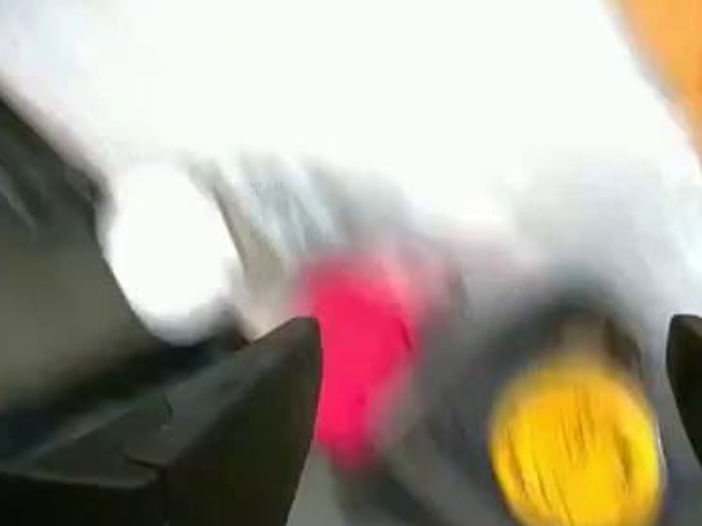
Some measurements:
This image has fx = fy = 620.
The spot at pixel (500, 385) — depth?
30.0 cm
Is distance camera to the yellow-lidded jar at (576, 453) smaller than 8.8 cm? True or false?
false
distance camera the spot at pixel (335, 178)
31.7 cm
Let me know the depth of the spot at pixel (258, 78).
32.6 cm
Which one's further back, the spot at pixel (559, 207) or the spot at pixel (351, 305)?
the spot at pixel (559, 207)
If I'm looking through this camera, how far away is the spot at pixel (568, 69)?
26.1 cm
is the camera less than 20 cm away from the spot at pixel (356, 91)
True or false?
false
